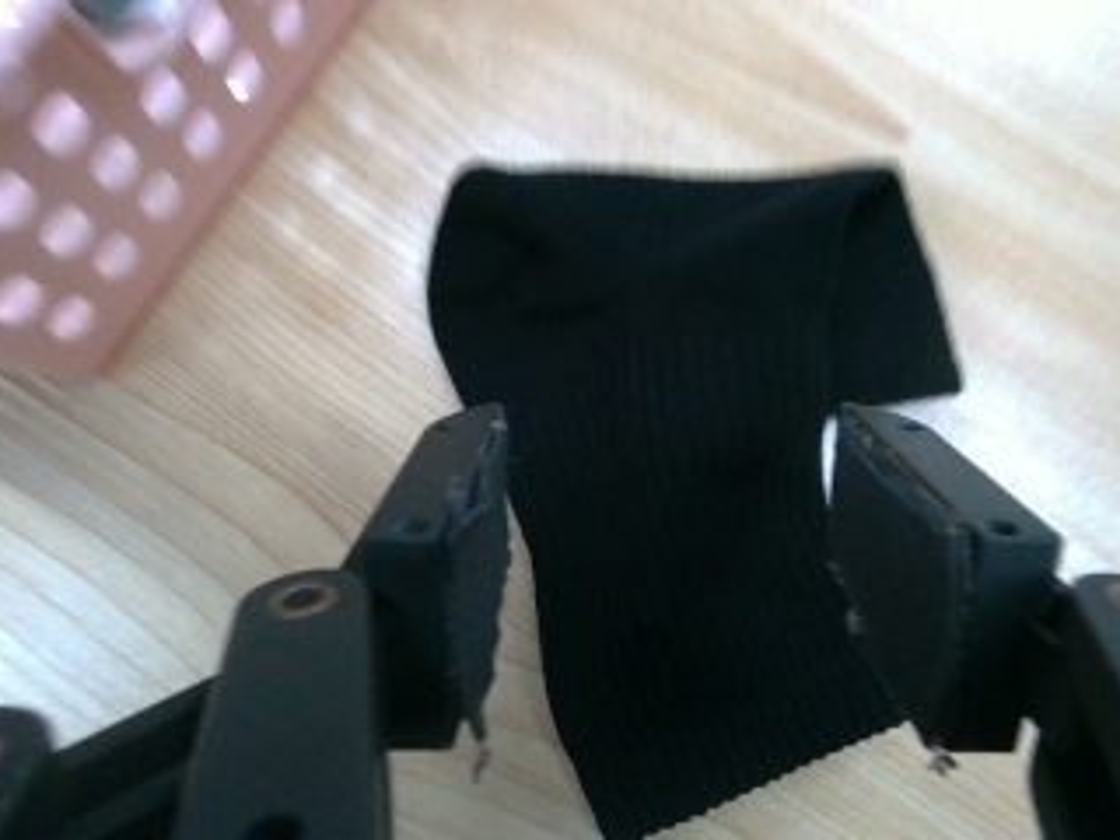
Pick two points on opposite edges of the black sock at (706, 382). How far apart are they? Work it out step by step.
True span ≈ 13.6 cm
Opposite edges: (642, 178), (824, 755)
Span in pixels = √((824 - 642)² + (755 - 178)²) = 605 px
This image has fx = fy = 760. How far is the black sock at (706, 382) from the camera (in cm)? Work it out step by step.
Distance = focal length × true span / span in pixels = 760 × 13.6 / 605 = 17.1 cm
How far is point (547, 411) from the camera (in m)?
0.17
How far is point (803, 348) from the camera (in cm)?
17.0
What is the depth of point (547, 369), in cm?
17.4
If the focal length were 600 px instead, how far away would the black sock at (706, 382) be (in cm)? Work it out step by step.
Distance = focal length × true span / span in pixels = 600 × 13.6 / 605 = 13.5 cm
